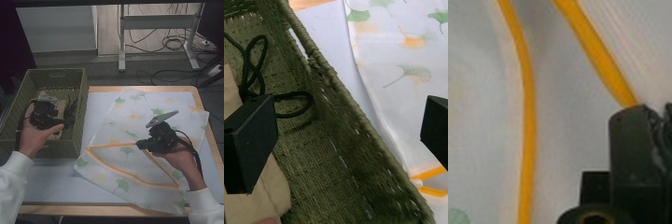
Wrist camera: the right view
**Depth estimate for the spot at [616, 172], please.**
Roughly 8.5 cm from the viewpoint.

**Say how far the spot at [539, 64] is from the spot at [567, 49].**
Approximately 1.7 cm.

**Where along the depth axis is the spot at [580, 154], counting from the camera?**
Depth: 23.2 cm.

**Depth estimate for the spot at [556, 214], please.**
Roughly 22.2 cm from the viewpoint.

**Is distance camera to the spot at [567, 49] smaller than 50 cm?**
Yes

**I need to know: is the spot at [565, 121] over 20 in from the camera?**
No

